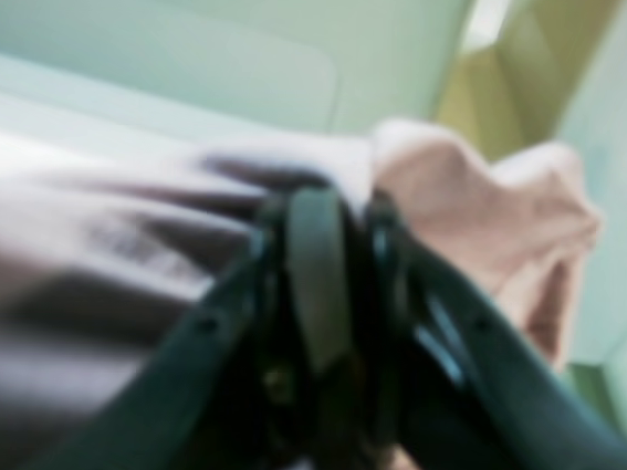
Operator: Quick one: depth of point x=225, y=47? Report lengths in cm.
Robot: It's roughly 61 cm from the lens.
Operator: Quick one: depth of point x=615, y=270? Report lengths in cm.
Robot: It's roughly 49 cm from the lens.
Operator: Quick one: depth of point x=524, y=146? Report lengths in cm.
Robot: It's roughly 75 cm from the lens.
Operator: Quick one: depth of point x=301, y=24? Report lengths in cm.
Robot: It's roughly 59 cm from the lens.
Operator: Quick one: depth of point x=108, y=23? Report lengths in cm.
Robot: It's roughly 62 cm from the lens.
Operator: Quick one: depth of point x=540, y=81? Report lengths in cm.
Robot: It's roughly 74 cm from the lens.
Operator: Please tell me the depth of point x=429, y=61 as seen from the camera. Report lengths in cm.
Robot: 59 cm, roughly.
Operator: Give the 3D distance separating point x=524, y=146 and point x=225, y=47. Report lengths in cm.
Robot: Close to 38 cm.
